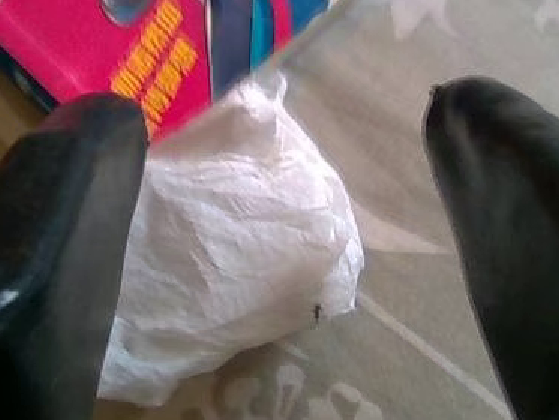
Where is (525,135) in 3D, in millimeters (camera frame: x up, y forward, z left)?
(9, 74, -31)

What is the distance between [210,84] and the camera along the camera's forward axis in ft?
0.47

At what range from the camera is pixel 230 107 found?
0.456ft

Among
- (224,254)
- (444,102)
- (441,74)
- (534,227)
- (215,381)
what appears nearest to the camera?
(534,227)

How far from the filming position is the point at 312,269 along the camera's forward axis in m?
0.14

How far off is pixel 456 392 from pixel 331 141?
7.2 centimetres

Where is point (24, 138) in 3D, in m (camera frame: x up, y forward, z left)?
(0.009, 0.073, 0.032)

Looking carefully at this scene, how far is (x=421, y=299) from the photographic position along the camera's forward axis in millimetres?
161

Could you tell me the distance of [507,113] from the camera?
0.264 feet

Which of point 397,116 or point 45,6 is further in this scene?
point 397,116

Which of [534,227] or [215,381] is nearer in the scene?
[534,227]

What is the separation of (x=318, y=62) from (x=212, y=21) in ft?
0.10

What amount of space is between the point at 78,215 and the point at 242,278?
67mm

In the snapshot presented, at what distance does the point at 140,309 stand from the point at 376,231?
0.214 feet

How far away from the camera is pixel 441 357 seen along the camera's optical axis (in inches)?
6.26

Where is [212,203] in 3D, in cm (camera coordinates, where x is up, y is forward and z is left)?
(0.2, 12.7, 1.5)

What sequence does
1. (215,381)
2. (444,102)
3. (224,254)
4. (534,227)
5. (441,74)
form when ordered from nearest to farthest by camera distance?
1. (534,227)
2. (444,102)
3. (224,254)
4. (215,381)
5. (441,74)

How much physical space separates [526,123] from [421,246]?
0.291 ft

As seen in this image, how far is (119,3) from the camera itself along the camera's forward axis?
0.467 ft

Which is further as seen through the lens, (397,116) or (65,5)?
(397,116)

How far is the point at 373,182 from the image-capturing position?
15.8 cm

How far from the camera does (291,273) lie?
0.13m

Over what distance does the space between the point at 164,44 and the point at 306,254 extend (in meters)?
0.06
